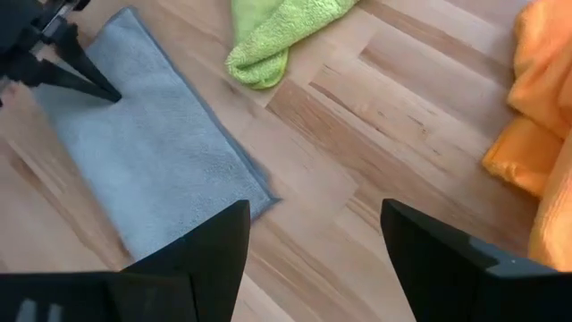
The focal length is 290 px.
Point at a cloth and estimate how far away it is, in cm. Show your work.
Position in the image: (167, 170)
Endpoints: (92, 190), (202, 102)
Size in the image = sqrt((202 - 92)**2 + (190 - 102)**2) = 141 px
Actual size ~ 15.6 cm
Distance from the camera = focal length * actual size / size in the image = 290 * 15.6 / 141 = 32.1 cm
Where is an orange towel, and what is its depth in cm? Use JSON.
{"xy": [525, 152], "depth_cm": 22.8}
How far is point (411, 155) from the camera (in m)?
0.252
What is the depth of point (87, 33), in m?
0.351
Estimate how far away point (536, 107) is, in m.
0.217
